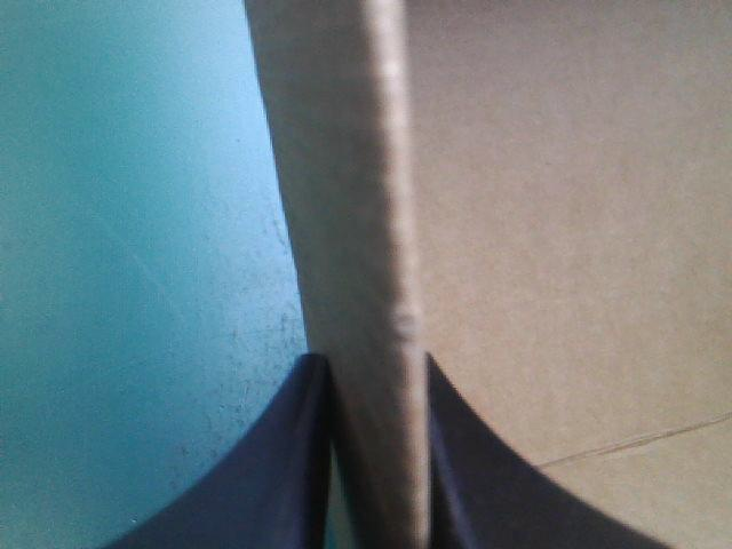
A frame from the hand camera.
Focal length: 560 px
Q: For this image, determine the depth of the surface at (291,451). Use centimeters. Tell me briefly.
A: In camera coordinates, the surface at (291,451) has a depth of 8.0 cm.
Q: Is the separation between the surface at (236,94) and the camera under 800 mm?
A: Yes.
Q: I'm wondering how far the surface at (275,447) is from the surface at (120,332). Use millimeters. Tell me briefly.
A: Measured point to point, the surface at (120,332) and the surface at (275,447) are 314 mm apart.
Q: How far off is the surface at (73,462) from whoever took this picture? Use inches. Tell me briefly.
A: The surface at (73,462) appears at a camera distance of 13.1 in.
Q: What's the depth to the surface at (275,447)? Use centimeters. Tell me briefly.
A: The camera is separated from the surface at (275,447) by 8.1 cm.
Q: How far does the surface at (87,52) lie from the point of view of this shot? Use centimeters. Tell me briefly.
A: The surface at (87,52) is at a depth of 43.5 cm.
